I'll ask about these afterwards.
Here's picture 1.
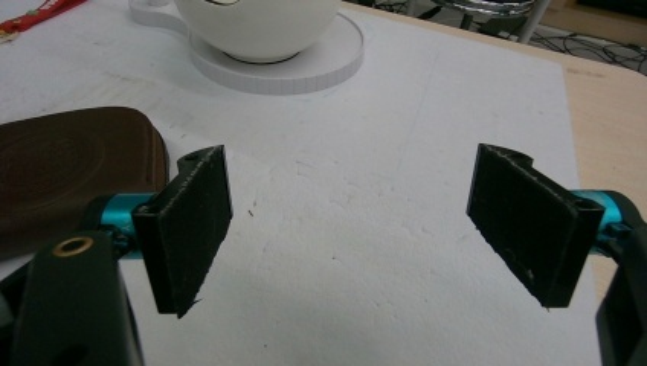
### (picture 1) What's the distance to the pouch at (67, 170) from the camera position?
About 16.9 cm.

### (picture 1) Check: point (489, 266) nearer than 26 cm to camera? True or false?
True.

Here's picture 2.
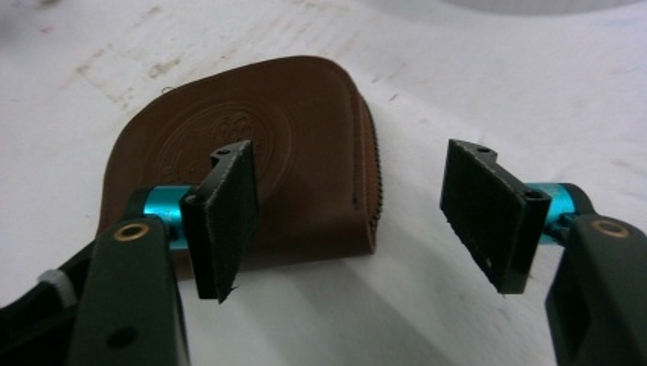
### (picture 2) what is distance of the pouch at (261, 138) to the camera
About 11.8 cm.

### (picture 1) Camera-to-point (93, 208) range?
About 7.9 cm.

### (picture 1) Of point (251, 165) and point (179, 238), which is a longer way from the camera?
Point (251, 165).

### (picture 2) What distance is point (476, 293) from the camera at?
About 10.3 cm.

